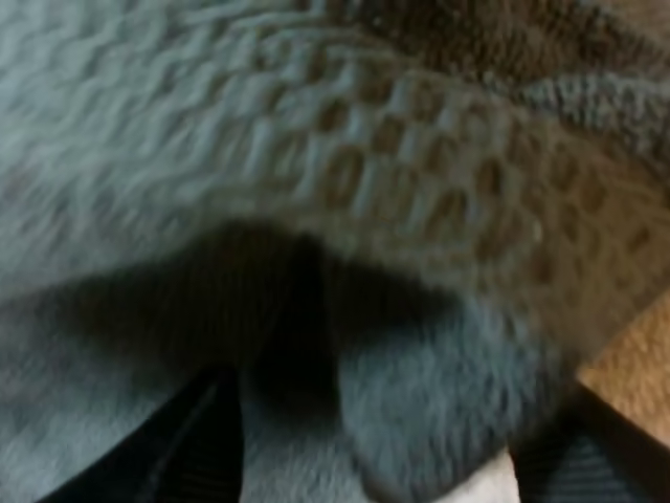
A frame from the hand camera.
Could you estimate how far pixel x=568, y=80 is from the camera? Around 11.0 cm.
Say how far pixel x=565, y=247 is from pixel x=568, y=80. Roughly 2.9 cm in a straight line.
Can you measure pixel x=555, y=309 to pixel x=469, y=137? approx 3.2 cm
